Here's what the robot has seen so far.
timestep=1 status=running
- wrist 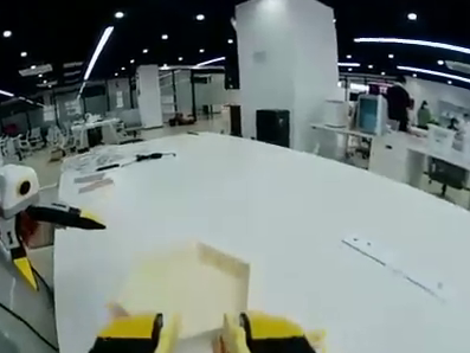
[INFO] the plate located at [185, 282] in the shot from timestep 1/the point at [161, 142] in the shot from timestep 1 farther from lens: the point at [161, 142] in the shot from timestep 1
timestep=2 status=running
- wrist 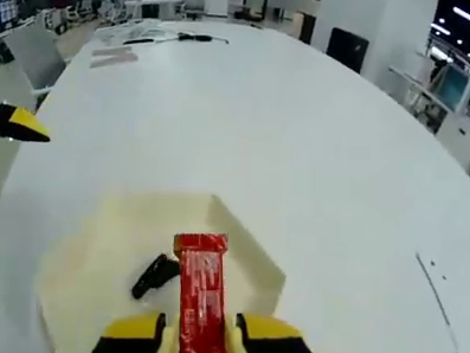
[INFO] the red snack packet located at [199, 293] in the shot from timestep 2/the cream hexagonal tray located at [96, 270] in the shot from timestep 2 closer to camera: the red snack packet
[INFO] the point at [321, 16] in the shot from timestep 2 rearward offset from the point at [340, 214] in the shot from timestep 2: 2.2m
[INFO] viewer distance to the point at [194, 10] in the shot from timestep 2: 4.9m
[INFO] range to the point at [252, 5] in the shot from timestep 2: 5.2m
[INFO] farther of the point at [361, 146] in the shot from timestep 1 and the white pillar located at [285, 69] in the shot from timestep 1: the point at [361, 146] in the shot from timestep 1
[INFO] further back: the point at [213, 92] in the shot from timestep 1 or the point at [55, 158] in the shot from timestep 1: the point at [213, 92] in the shot from timestep 1
